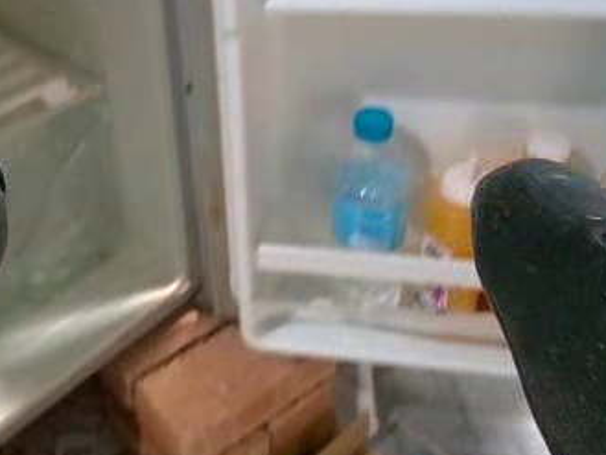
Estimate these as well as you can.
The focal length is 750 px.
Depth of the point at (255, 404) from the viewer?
About 30.6 in from the camera.

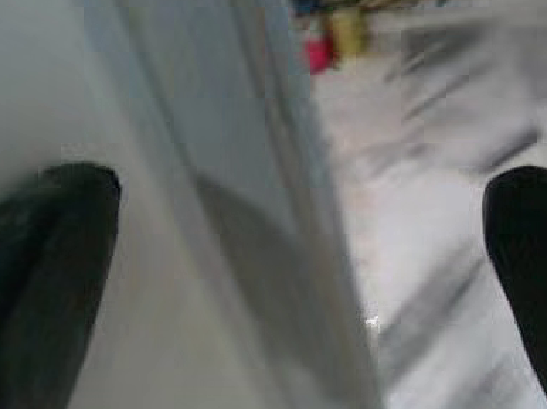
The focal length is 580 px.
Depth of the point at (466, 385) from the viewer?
About 36.0 in from the camera.

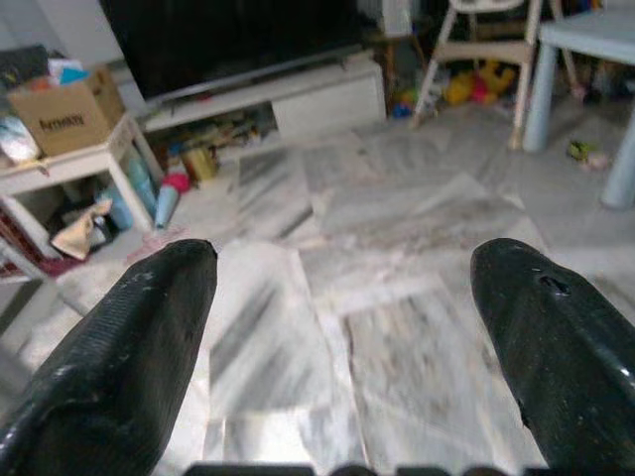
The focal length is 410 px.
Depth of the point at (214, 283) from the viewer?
About 4.1 in from the camera.

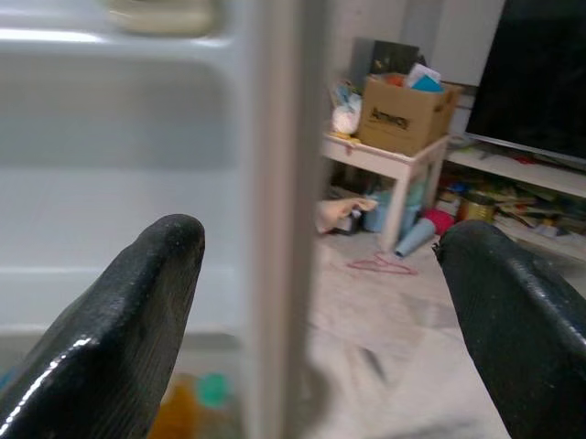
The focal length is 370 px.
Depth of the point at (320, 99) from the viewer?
About 8.5 in from the camera.

